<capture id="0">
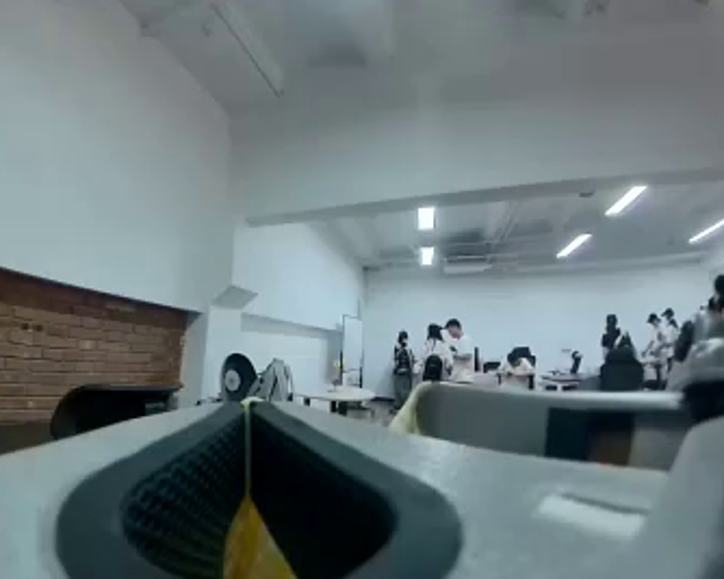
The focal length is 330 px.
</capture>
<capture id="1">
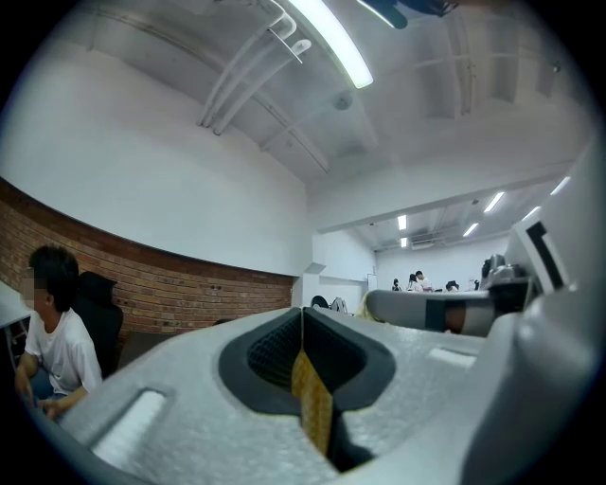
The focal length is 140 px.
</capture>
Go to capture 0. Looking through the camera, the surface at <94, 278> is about 1.2 meters away.
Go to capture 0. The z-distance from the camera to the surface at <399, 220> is 5.1 meters.
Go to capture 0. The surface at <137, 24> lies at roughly 1.3 meters from the camera.
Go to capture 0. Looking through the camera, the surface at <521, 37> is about 2.0 meters away.
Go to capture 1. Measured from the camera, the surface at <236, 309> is 1.3 meters away.
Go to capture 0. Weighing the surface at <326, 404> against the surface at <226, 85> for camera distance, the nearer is the surface at <226, 85>.
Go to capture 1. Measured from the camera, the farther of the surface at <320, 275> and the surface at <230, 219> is the surface at <320, 275>.
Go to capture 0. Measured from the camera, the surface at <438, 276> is 7.0 meters away.
